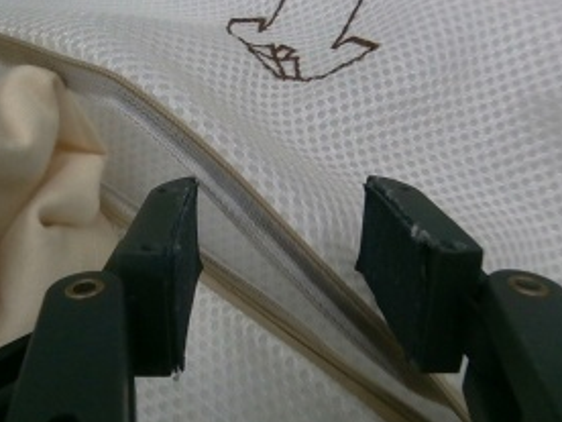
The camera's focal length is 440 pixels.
The depth at pixel column 277, row 5 is 175 millimetres.
Comparing how far pixel column 534, row 233 and the brown outlined arrow at column 304, row 21 are from the camera, the nearer is pixel column 534, row 233.
For pixel column 349, row 233 versus pixel column 514, row 274, the deeper object is pixel column 349, row 233.
In terms of distance to the camera, between pixel column 475, row 90 and pixel column 125, row 347 the larger belongs to pixel column 475, row 90.
By my estimate, pixel column 178, row 219 is 83 millimetres from the camera.
